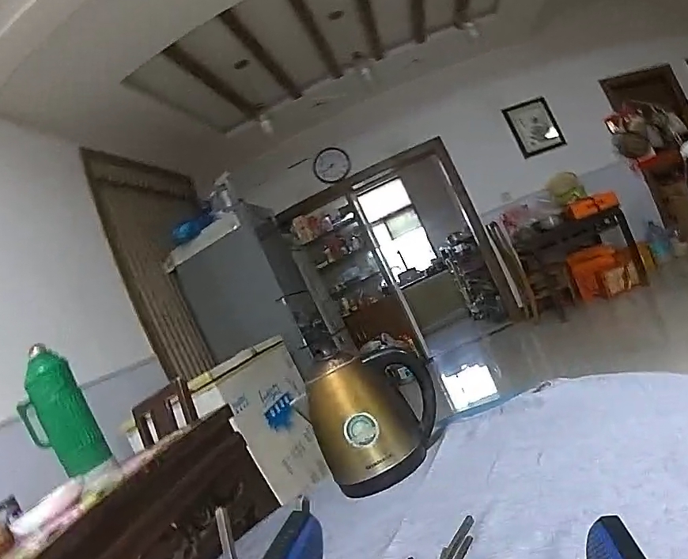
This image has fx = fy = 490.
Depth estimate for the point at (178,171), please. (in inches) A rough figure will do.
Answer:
167 in, roughly.
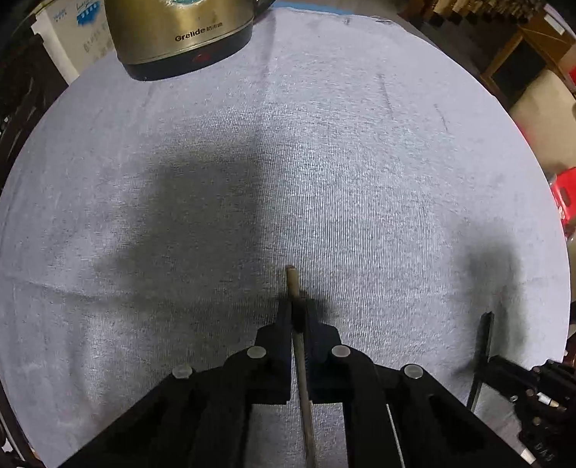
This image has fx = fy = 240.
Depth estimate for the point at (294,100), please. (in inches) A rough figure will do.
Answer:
6 in, roughly.
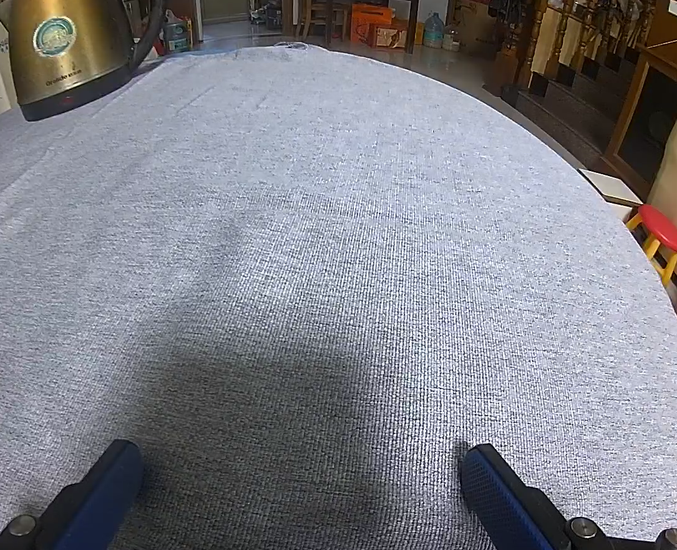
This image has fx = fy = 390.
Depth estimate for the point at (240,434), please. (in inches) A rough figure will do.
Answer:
4 in, roughly.
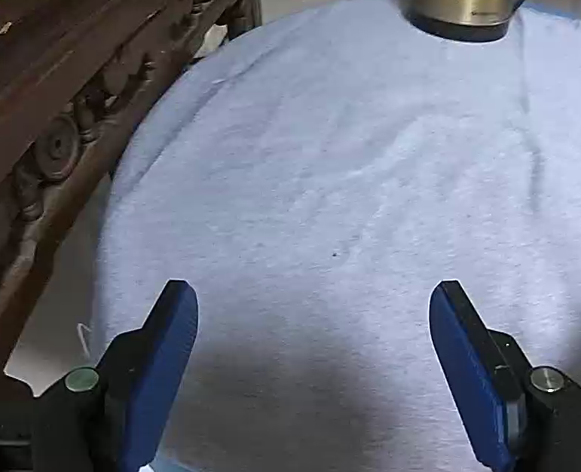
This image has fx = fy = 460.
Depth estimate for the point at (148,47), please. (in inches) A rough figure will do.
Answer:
18 in, roughly.
